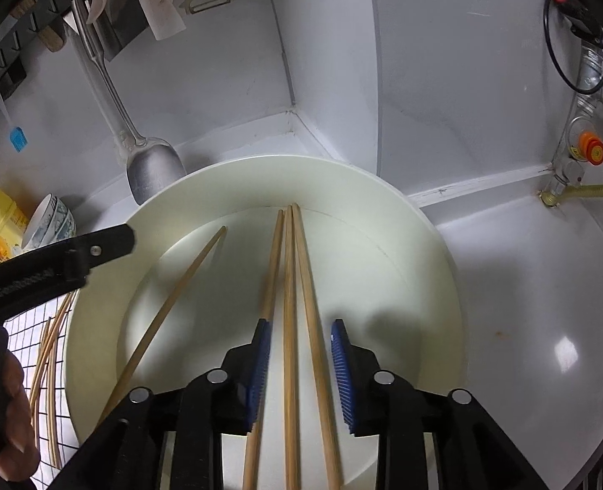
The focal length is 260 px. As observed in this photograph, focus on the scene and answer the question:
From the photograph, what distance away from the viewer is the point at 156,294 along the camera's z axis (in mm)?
218

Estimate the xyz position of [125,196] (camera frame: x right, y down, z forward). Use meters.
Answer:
(-0.322, -0.097, 0.392)

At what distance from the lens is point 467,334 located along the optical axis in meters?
0.104

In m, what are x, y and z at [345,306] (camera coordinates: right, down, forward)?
(0.032, 0.045, 0.185)

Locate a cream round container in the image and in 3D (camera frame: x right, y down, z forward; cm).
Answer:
(417, 285), at (8.2, 2.7, 16.9)

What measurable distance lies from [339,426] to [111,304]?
0.737ft

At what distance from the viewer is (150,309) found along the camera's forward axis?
21.0 centimetres

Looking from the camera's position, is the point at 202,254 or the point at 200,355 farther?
the point at 202,254

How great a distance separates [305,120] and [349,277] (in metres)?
0.254

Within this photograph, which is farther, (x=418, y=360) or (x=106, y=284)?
(x=106, y=284)

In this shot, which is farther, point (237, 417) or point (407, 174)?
point (407, 174)

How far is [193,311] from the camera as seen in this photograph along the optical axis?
0.667ft

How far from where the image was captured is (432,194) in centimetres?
21.8

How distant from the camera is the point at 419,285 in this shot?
0.165 meters

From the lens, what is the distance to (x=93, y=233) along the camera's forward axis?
104mm

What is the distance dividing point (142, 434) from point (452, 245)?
0.271m

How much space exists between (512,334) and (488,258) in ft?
0.268

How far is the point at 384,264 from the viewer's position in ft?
0.653
